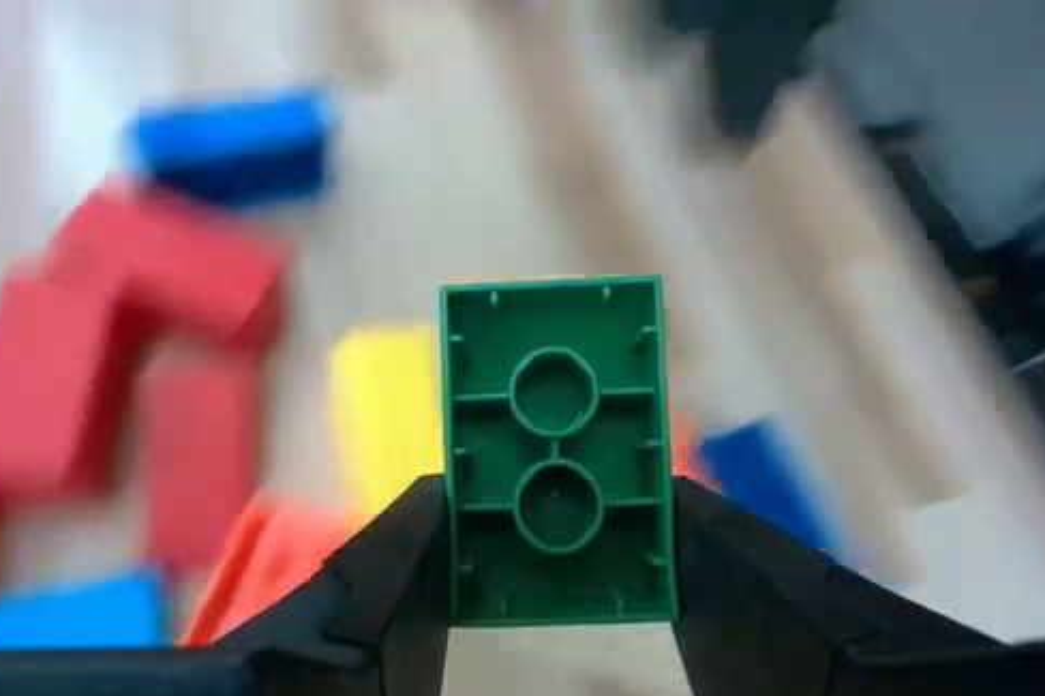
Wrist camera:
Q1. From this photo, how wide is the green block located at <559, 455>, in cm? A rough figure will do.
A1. 3 centimetres or so.

